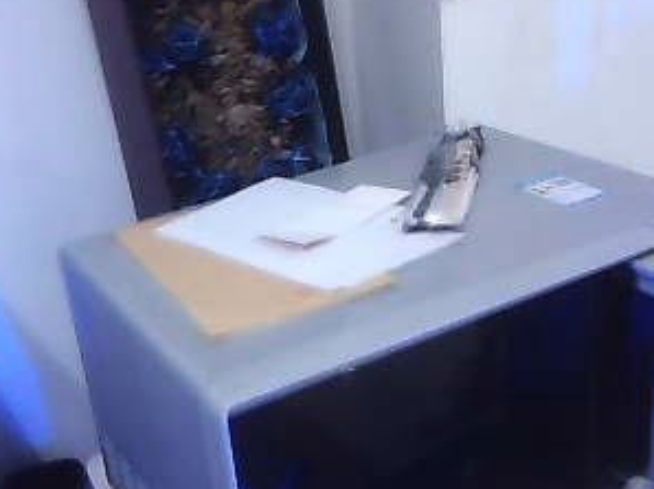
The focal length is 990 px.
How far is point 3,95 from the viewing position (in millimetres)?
1031

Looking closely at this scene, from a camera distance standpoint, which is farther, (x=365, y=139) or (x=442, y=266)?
(x=365, y=139)

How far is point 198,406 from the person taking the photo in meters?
0.606

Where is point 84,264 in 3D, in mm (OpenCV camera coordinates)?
(-191, 16, 778)

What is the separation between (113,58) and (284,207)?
0.846ft

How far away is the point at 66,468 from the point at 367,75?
581 millimetres

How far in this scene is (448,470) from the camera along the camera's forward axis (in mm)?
828

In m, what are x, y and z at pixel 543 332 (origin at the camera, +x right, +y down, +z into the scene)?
(0.181, 0.074, 0.835)

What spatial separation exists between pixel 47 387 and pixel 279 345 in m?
0.619

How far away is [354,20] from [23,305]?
508 mm

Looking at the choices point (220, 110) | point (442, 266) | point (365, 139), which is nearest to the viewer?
point (442, 266)

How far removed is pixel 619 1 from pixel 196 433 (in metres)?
0.751

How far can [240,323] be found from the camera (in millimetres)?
666

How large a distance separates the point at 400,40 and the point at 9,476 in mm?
682

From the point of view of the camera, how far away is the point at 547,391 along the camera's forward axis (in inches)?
33.64

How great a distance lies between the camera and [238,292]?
708mm

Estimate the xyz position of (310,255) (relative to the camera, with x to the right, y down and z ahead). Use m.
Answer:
(-0.012, 0.008, 0.751)

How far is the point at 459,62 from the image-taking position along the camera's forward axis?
105.2 cm

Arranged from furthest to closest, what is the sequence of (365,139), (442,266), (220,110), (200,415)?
1. (365,139)
2. (220,110)
3. (442,266)
4. (200,415)

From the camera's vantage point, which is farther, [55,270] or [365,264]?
[55,270]

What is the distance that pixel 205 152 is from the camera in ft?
3.319

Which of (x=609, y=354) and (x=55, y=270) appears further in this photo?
(x=55, y=270)

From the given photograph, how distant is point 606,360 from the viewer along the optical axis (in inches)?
31.04
